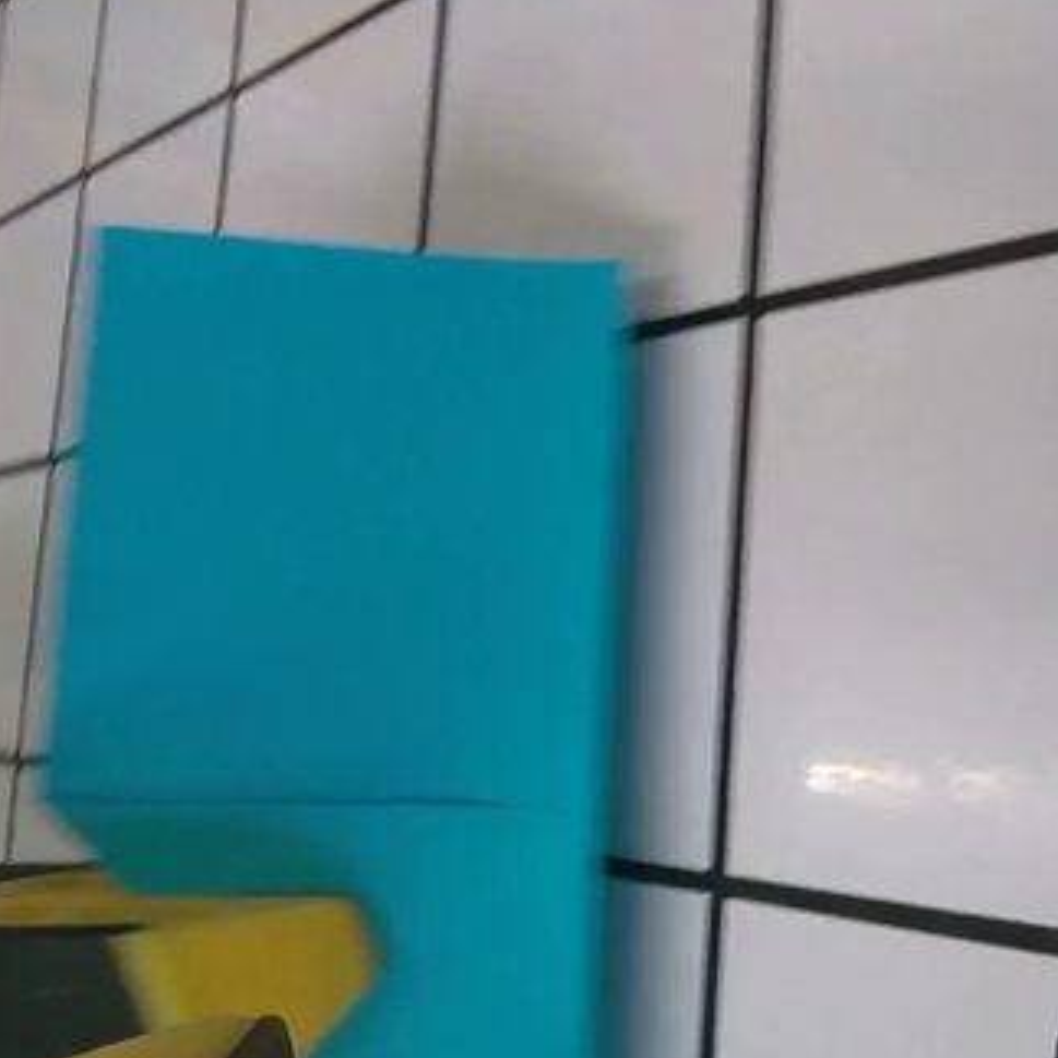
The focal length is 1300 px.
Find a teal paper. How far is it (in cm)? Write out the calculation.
Location: (339, 627)
Edge pixels: (51, 779), (606, 818)
Apparent size = √((606 - 51)² + (818 - 779)²) = 556 px
True size ≈ 9.7 cm
Depth = focal length · true size / apparent size = 1300 · 9.7 / 556 = 22.7 cm
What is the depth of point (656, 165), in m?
0.249
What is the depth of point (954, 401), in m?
0.198
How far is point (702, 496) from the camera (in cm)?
23.1
